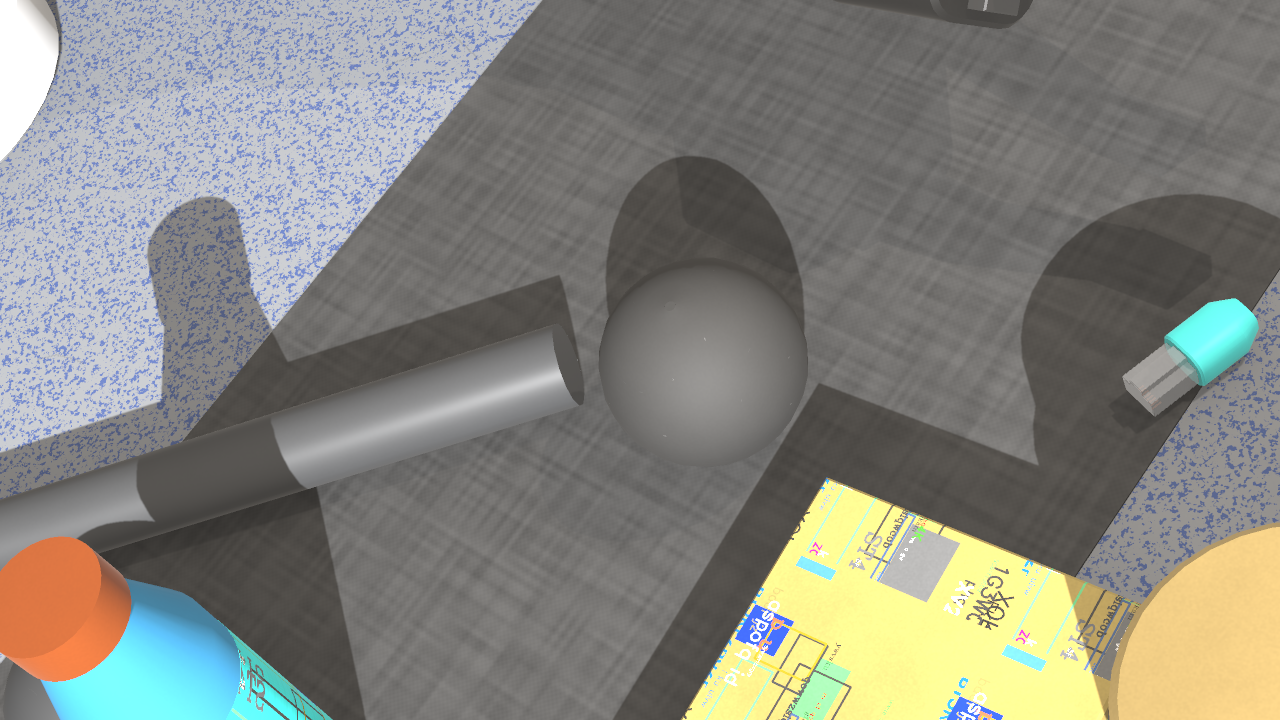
the spot at pixel (34, 545) or the spot at pixel (586, 630) nearer to camera
Answer: spot at pixel (34, 545)
I'd like the distance from the camera to the plug seen at (1193, 354). (Unit: cm) A rough figure will do. Leave out the unit.
Answer: 55
How far away from the viewer does the spot at pixel (246, 680) sit? (Unit: cm) A rough figure will do. Leave out the unit.
Answer: 52
